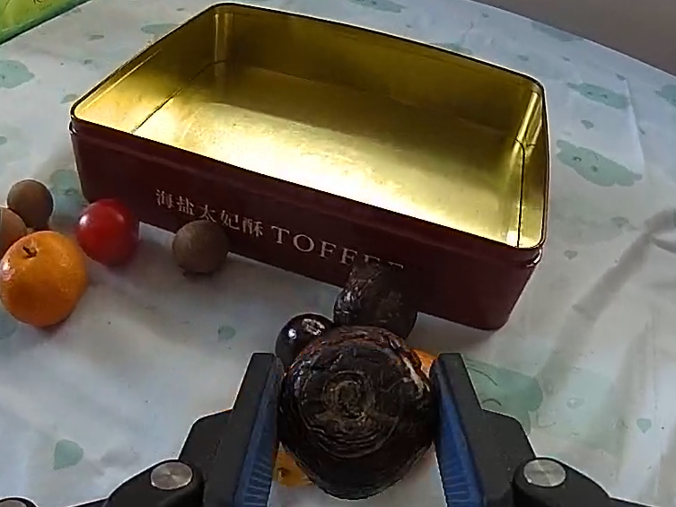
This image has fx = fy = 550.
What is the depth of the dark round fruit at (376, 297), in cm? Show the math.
Physical span ~ 3.2 cm
Opposite edges: (341, 291), (414, 305)
Span in pixels = sqrt((414 - 341)**2 + (305 - 291)**2) = 74 px
Depth = focal length * physical span / span in pixels = 550 * 3.2 / 74 = 23.8 cm
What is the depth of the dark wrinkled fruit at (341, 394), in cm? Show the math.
Physical span ~ 3.4 cm
Opposite edges: (302, 351), (410, 468)
Span in pixels = sqrt((410 - 302)**2 + (468 - 351)**2) = 159 px
Depth = focal length * physical span / span in pixels = 550 * 3.4 / 159 = 11.8 cm
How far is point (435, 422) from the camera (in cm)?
11.0
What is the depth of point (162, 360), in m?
0.213
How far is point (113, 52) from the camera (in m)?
0.398
